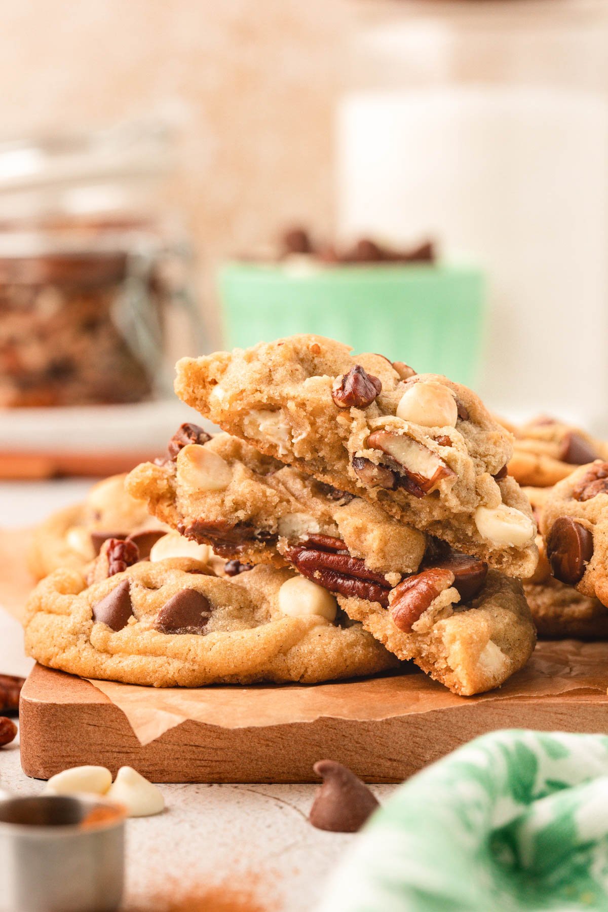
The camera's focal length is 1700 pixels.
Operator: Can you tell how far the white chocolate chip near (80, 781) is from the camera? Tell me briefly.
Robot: 12.6 in from the camera.
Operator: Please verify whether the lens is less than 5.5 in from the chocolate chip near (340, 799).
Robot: no
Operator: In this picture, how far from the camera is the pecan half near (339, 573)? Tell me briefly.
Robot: Maybe 14.2 in.
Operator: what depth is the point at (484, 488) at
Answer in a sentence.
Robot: That's 13.9 in.
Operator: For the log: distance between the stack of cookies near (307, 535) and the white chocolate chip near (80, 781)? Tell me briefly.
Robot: Looks like 3.0 in.
